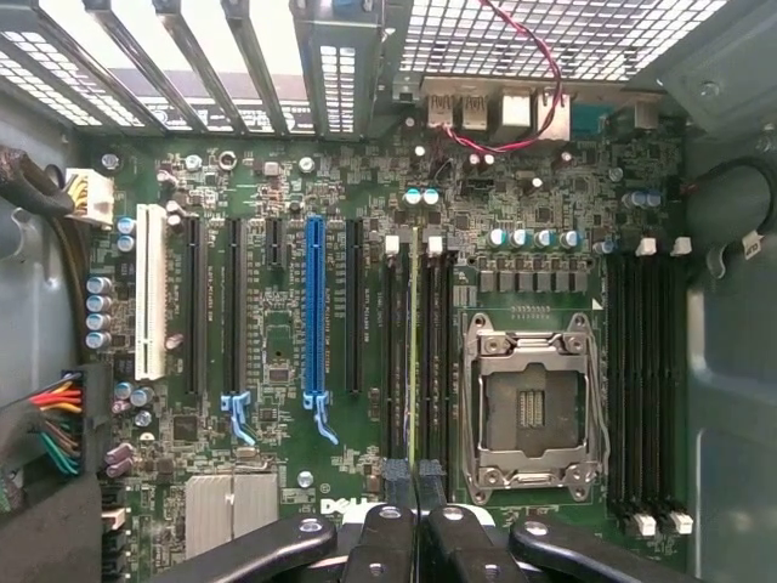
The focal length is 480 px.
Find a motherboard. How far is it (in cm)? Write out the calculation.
Pixel: (335, 310)
Opposite edges: (93, 356), (681, 342)
Size in the image = sqrt((681 - 93)^2 + (356 - 342)^2) = 588 px
Real size: about 31.4 cm
Distance = focal length * real size / size in the image = 480 * 31.4 / 588 = 25.6 cm
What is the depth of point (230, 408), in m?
0.235
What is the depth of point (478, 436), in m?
0.253
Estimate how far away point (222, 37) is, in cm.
15.7
